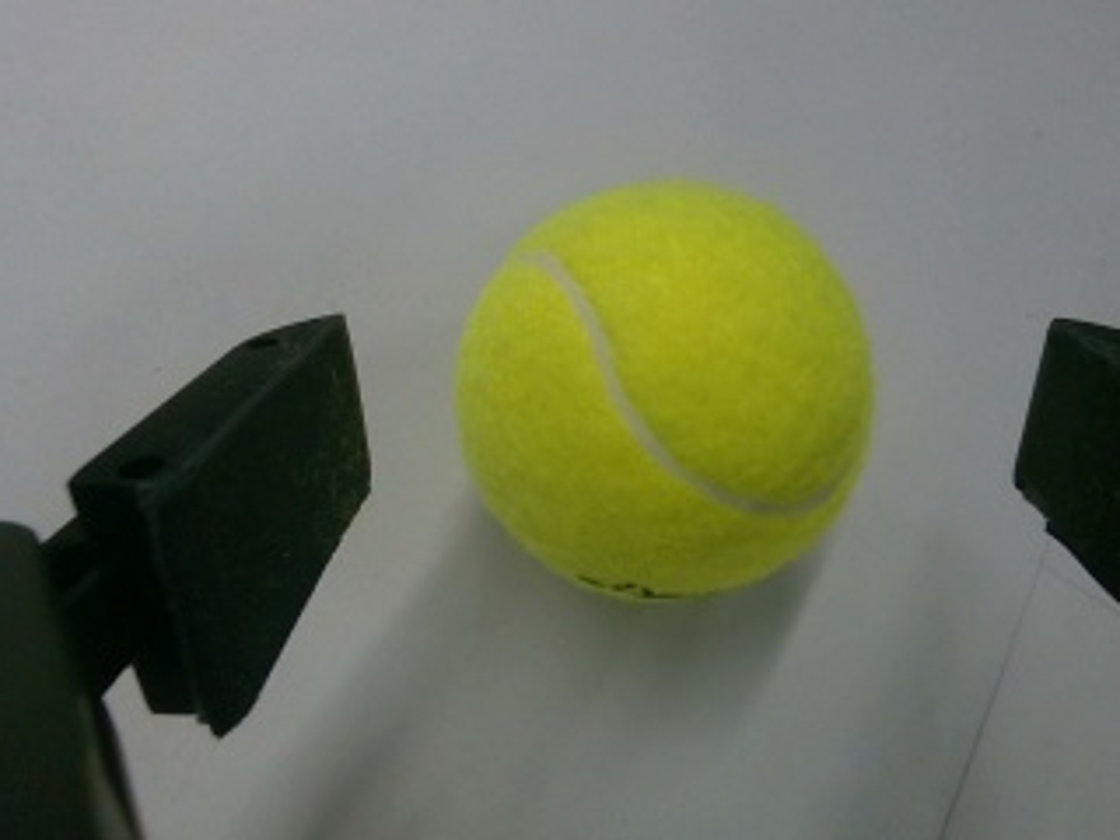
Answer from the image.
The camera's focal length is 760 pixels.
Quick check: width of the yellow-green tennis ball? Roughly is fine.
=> 6 cm
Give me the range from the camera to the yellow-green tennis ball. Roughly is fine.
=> 9 cm
